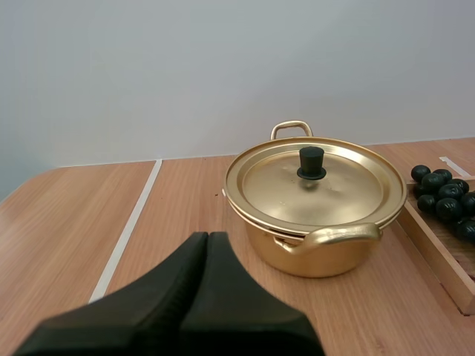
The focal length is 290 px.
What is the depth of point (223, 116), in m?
0.464
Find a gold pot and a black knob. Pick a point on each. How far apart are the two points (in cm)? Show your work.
Gold pot: at (320, 256), depth ≈ 23.7 cm
Black knob: at (310, 161), depth ≈ 26.4 cm
Difference across the image ≈ 8.0 cm
Depth difference = 26.4 − 23.7 = 2.7 cm
Straight-line distance = √(difference across the image² + depth difference²) = √(8.0² + 2.7²) = 8.4 cm
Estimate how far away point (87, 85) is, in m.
0.434
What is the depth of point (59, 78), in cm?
42.8
